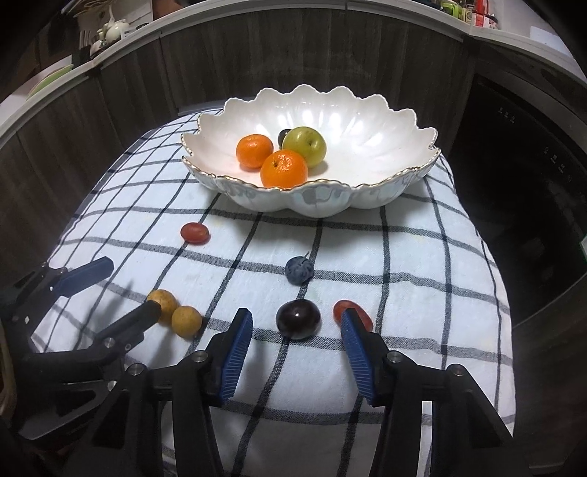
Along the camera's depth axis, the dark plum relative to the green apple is closer.
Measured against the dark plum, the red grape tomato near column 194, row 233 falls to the left in the image.
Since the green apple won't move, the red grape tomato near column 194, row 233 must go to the right in the image to meet it.
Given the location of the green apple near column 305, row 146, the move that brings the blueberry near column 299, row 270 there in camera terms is 7 mm right, 121 mm up and 50 mm forward.
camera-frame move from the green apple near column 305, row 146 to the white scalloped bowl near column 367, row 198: 43 mm right, 68 mm down and 54 mm back
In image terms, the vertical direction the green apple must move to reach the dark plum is down.
